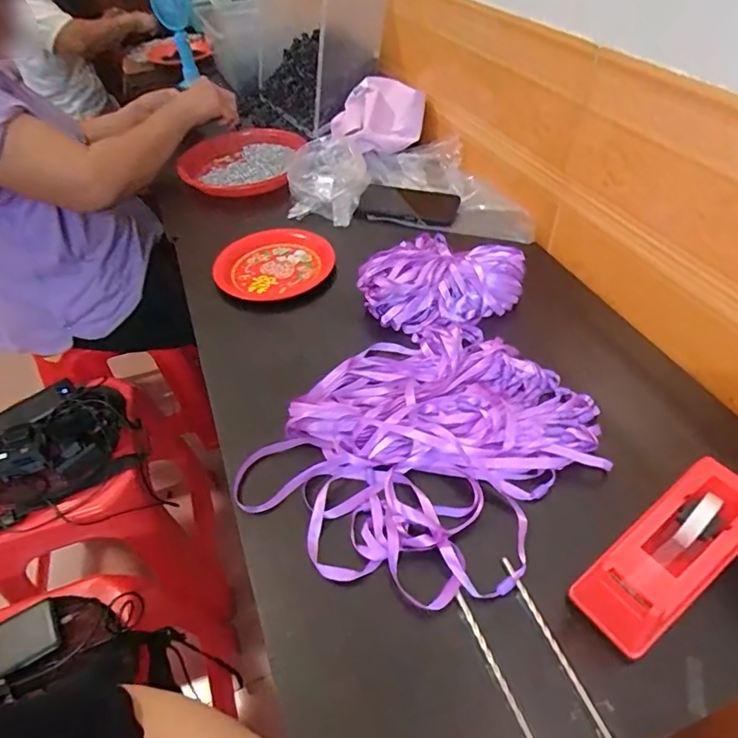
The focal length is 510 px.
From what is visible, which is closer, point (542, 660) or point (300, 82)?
point (542, 660)

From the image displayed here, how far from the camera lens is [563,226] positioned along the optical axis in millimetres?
722

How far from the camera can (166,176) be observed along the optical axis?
0.934 metres

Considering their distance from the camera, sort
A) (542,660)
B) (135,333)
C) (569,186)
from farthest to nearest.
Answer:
(135,333) > (569,186) > (542,660)

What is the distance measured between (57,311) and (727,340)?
112.3 cm

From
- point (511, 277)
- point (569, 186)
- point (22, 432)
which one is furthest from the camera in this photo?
point (22, 432)

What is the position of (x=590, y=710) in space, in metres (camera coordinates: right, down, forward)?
(0.153, 0.237, 0.355)

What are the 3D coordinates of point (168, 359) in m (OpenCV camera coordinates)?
(-0.516, -0.024, 1.318)

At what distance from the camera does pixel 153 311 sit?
1.051 metres

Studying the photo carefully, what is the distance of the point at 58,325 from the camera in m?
1.032

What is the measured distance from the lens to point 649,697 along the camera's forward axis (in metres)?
0.361

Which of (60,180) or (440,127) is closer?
(60,180)

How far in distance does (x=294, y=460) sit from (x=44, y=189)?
0.712 m

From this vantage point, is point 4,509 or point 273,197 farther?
point 273,197

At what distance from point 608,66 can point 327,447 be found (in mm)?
501

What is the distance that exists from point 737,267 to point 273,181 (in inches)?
28.64

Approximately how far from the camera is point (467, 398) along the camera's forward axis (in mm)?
532

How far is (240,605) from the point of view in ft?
3.940

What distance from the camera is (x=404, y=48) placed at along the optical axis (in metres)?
0.932

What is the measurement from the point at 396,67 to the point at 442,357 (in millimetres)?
722

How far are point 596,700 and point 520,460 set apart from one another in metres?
0.192

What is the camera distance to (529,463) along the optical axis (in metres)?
0.479

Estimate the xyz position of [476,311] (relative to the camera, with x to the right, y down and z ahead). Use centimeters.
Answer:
(13.2, -7.1, 63.3)
